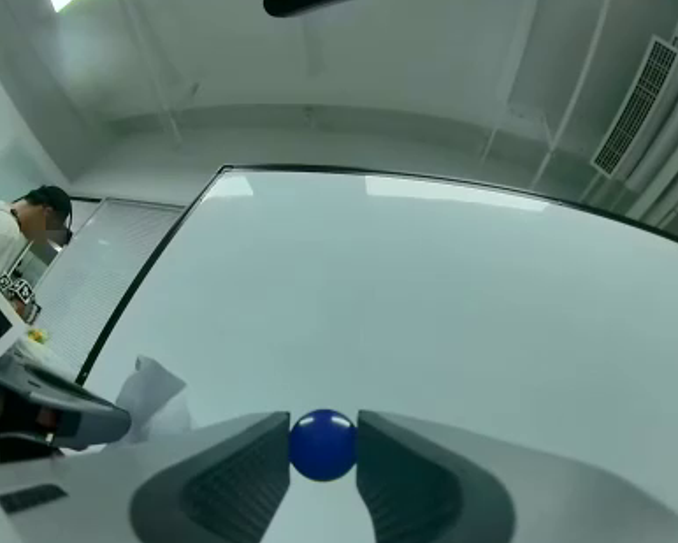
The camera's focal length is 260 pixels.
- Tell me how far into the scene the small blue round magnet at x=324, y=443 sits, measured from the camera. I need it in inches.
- approx. 4.0 in
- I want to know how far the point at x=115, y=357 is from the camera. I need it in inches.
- approx. 10.9 in
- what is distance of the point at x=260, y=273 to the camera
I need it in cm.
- approx. 34.1 cm
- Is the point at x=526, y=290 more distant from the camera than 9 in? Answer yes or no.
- yes
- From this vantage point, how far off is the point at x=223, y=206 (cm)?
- approx. 42.5 cm
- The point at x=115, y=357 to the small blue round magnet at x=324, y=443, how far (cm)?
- approx. 34.5 cm
